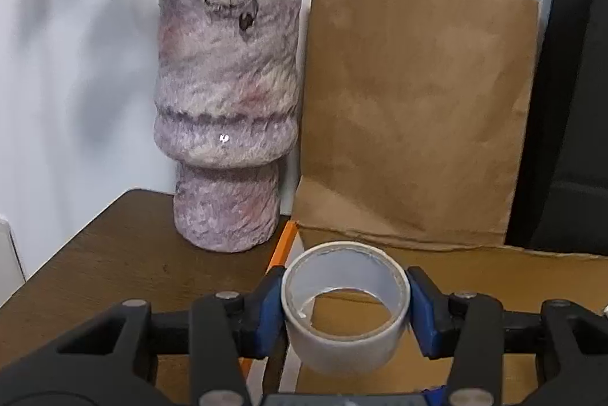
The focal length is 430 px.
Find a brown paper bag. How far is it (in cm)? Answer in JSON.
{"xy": [414, 110], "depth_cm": 36.3}
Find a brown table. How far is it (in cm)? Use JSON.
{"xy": [82, 270], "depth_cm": 33.1}
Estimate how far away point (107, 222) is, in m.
0.409
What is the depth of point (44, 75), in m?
0.474
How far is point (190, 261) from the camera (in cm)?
37.4
